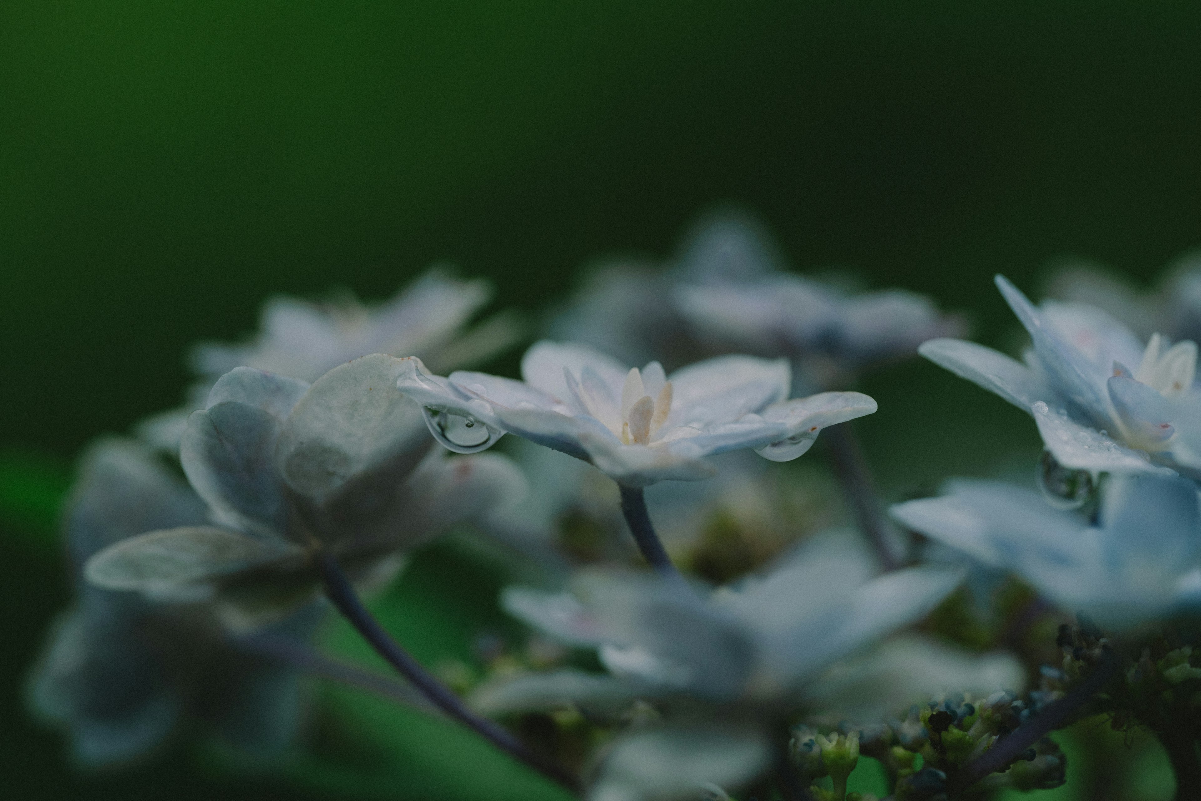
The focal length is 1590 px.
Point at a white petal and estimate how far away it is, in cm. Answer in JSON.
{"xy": [910, 679], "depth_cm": 8.9}
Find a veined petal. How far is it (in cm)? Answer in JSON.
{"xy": [180, 558], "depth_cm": 10.3}
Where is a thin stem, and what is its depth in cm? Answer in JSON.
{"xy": [425, 679], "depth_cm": 10.8}
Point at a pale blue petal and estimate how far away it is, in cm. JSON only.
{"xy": [556, 693], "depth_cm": 9.2}
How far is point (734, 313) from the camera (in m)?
0.139
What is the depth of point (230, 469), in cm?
10.0
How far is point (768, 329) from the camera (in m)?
0.141
